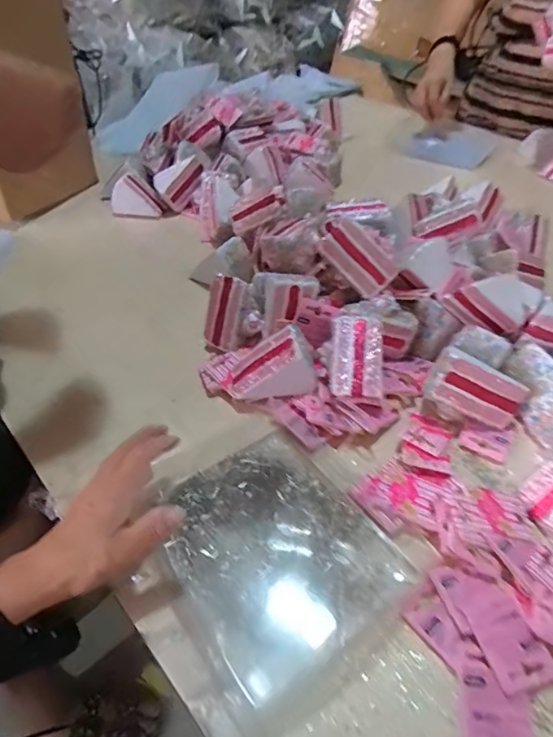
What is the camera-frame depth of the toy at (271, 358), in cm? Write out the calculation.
Edge pixels: (231, 373), (316, 374)
True span across the view ≈ 9.2 cm
Span in the image = √((316 - 231)² + (374 - 373)²) = 85 px
Focal length ≈ 510 px
Depth = focal length · true span / span in the image = 510 · 9.2 / 85 = 55.2 cm
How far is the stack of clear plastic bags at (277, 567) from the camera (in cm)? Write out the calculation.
Edge pixels: (171, 493), (337, 682)
True span across the view ≈ 21.6 cm
Span in the image = √((337 - 171)² + (682 - 493)²) = 252 px
Depth = focal length · true span / span in the image = 510 · 21.6 / 252 = 43.7 cm
